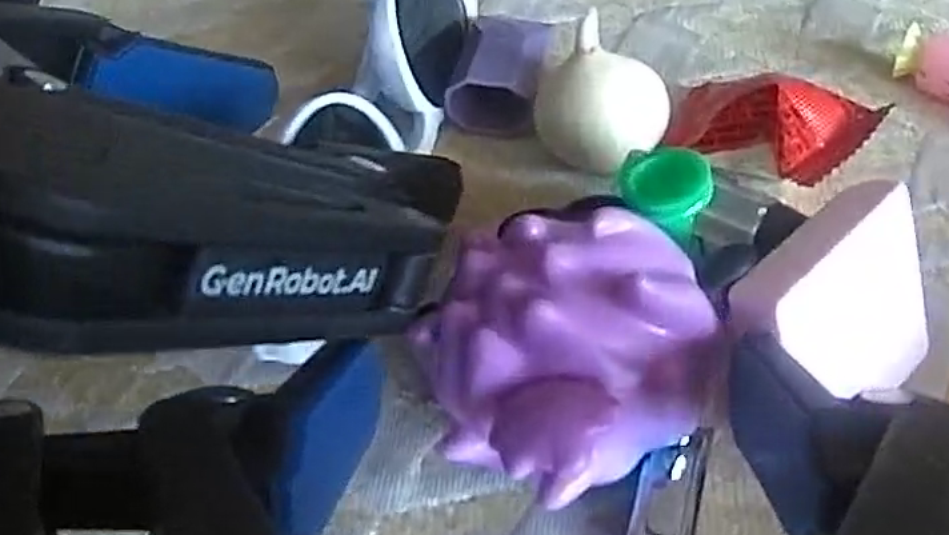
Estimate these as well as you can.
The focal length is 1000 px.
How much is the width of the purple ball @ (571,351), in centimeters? The purple ball @ (571,351) measures 4.6 cm across.
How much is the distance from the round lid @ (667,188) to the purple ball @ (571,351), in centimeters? In the real scene, the round lid @ (667,188) and the purple ball @ (571,351) are separated by 3.9 cm, point to point.
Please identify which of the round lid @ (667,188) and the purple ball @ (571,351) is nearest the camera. The nearer to the camera, of the round lid @ (667,188) and the purple ball @ (571,351), is the purple ball.
